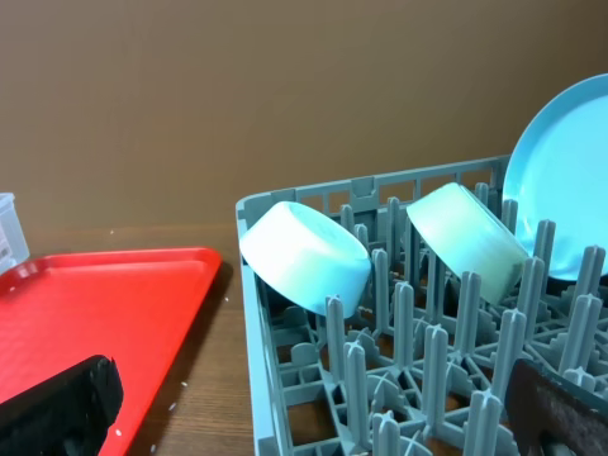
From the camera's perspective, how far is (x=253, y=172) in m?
0.625

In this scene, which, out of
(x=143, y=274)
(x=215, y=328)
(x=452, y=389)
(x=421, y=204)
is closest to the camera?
(x=452, y=389)

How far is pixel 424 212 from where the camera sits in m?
0.347

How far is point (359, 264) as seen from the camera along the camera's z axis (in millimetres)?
320

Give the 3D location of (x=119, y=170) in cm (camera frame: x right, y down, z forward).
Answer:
(-28.9, -9.1, 64.8)

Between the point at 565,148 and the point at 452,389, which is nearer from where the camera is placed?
the point at 452,389

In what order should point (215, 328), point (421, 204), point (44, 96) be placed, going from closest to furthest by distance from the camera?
point (421, 204) < point (215, 328) < point (44, 96)

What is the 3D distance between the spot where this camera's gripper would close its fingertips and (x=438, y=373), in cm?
20.1

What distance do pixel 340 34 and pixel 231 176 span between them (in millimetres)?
255

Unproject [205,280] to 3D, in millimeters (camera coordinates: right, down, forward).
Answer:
(-117, 63, 493)

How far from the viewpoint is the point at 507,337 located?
276mm

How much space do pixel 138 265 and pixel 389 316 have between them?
34.4 centimetres

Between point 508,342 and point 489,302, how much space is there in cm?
5.5

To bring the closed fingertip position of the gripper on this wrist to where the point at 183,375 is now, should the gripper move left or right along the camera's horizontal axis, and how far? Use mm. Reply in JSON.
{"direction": "left", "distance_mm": 107}

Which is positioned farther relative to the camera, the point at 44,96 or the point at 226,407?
the point at 44,96

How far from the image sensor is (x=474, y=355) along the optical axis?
330 mm

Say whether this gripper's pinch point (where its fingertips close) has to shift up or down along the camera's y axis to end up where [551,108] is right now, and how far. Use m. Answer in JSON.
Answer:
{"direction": "up", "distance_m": 0.157}

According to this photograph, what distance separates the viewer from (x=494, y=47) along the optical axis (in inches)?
20.29

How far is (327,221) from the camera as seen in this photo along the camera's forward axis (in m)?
0.367

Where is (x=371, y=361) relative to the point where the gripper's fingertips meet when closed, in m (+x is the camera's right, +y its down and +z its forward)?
(0.055, 0.076, 0.246)

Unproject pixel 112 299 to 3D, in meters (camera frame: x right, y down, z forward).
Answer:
(-0.225, 0.084, 0.484)

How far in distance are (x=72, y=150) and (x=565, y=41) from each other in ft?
2.329

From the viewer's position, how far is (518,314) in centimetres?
27.0

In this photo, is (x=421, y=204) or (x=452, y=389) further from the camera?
(x=421, y=204)

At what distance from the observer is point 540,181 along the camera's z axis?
42.7 centimetres

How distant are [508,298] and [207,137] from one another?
0.455 meters

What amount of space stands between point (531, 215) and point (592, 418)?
1.327ft
